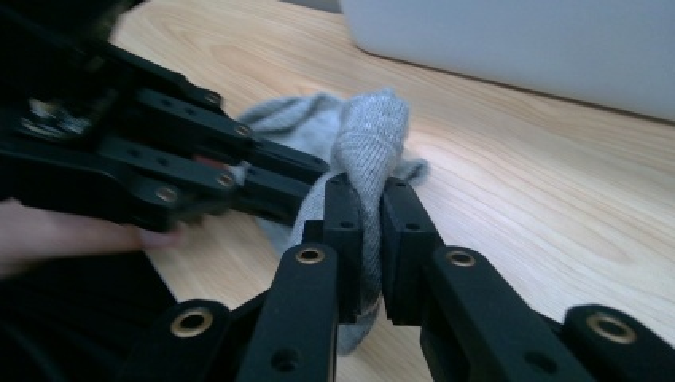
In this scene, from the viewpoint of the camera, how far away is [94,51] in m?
0.135

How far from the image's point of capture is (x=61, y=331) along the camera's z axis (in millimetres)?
203

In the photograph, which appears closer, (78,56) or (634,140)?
(78,56)

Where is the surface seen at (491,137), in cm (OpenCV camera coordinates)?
(7.9, -2.7, 17.7)

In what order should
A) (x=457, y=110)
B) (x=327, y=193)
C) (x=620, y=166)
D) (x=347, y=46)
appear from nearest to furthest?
1. (x=327, y=193)
2. (x=620, y=166)
3. (x=457, y=110)
4. (x=347, y=46)

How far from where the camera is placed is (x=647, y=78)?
0.148 metres

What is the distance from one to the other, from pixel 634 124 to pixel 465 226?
9.7 centimetres

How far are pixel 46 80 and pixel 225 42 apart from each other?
22.5cm

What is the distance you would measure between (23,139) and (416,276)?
10.6cm

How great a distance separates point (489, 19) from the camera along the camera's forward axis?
170 mm

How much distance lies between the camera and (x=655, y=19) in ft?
0.431

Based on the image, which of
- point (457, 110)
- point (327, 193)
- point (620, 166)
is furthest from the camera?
point (457, 110)

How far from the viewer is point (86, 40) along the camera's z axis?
12.4 cm

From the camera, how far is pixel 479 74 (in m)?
0.199

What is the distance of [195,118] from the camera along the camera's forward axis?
14.1cm

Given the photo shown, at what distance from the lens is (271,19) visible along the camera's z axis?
0.314 metres

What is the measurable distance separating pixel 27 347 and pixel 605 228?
0.296 m

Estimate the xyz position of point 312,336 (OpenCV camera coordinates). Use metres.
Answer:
(-0.004, 0.021, 0.051)

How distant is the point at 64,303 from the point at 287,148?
0.574 ft

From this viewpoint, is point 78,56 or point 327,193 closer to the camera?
point 327,193

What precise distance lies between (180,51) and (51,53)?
23.3 centimetres

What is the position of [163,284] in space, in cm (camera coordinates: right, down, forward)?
(-8.8, 4.7, 17.5)

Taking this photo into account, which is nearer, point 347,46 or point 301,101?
point 301,101
